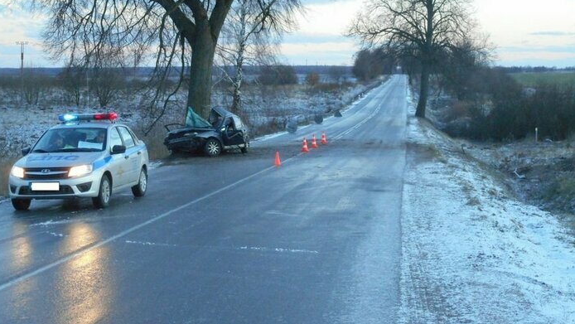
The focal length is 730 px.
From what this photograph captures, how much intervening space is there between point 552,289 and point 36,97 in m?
71.5

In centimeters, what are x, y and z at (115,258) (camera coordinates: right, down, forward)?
(-210, 119, 893)

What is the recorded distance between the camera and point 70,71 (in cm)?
2633

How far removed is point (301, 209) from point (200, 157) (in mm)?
12730

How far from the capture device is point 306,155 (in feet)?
86.3

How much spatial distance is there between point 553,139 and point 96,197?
1577 inches

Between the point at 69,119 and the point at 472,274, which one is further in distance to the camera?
the point at 69,119

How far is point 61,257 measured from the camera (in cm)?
901

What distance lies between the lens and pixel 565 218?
1498cm

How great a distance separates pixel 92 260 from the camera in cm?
883

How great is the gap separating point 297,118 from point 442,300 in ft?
147

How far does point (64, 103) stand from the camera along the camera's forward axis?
72.1 metres

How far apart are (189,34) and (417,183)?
1397 centimetres

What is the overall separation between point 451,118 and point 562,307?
5764 centimetres

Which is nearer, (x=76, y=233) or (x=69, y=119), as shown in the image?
(x=76, y=233)

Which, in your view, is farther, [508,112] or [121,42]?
[508,112]

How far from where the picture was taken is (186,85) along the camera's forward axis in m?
35.4

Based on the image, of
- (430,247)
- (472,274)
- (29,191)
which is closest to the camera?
(472,274)

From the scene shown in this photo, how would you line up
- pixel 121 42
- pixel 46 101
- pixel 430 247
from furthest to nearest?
pixel 46 101 → pixel 121 42 → pixel 430 247

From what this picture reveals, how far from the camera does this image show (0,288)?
7411mm

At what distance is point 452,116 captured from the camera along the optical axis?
6333 centimetres

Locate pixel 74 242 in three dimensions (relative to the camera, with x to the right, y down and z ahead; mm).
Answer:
(-2916, 1103, 10013)

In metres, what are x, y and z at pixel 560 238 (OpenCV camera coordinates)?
(4.32, 1.20, 11.54)
